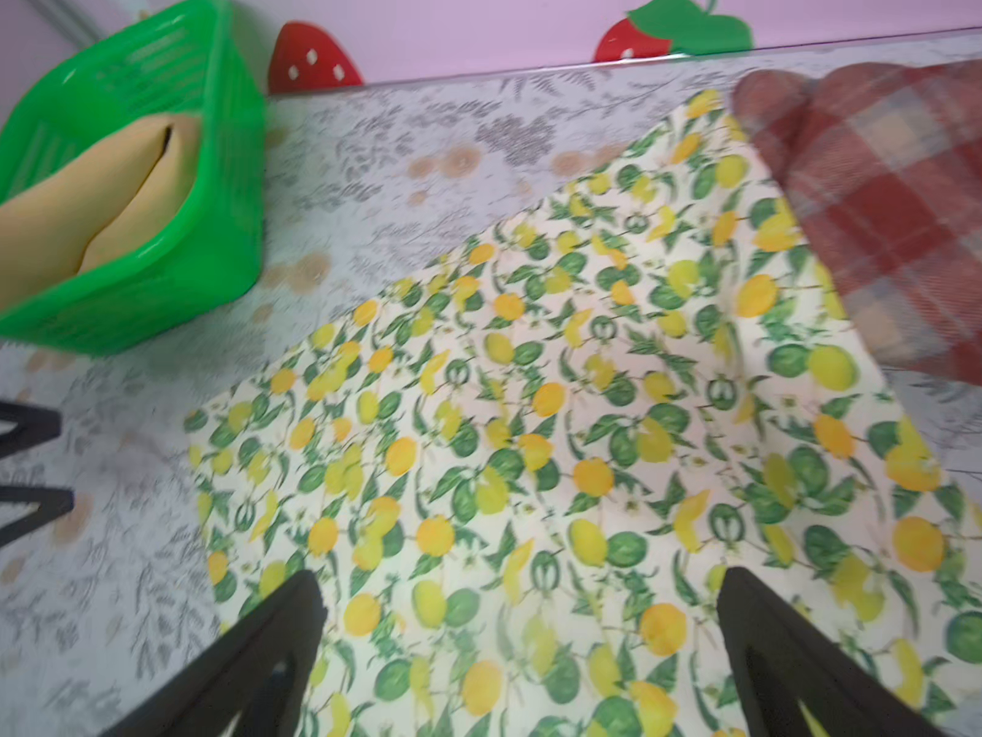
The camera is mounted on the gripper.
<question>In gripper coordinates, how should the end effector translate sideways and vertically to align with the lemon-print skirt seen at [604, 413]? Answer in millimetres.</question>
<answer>Move 57 mm to the right and 63 mm down.</answer>
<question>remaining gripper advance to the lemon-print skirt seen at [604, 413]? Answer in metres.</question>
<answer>About 0.163 m along the axis.</answer>
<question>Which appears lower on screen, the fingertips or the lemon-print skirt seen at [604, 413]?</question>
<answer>In the shot, the fingertips appear lower than the lemon-print skirt seen at [604, 413].</answer>
